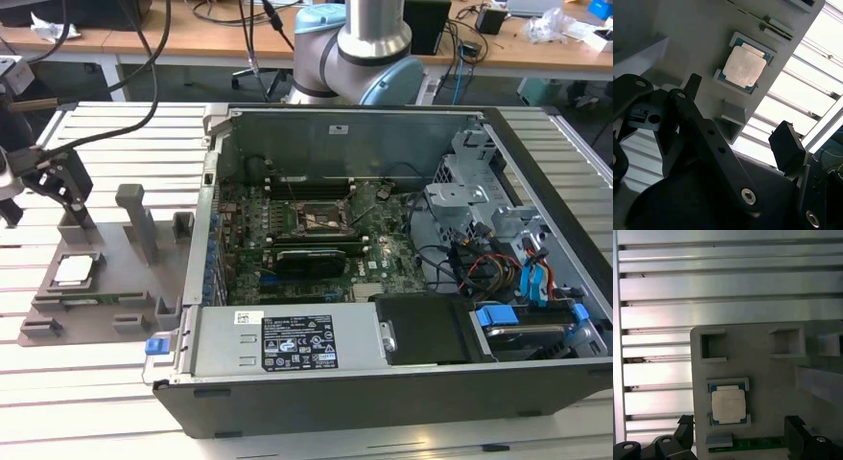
[request] Distance of the cpu @ (743,67) from the lens (cm)?
[reply] 22.5 centimeters or so.
[request] How far away does pixel (811,162) sit from the point where this was shot (cm)?
[reply] Estimated at 10.8 centimeters.
[request] Which is farther out, pixel (693,82) or pixel (826,118)?
[reply] It would be pixel (826,118).
[request] Depth of pixel (724,126) from the viewer (cm)?
[reply] The depth is 27.5 centimeters.
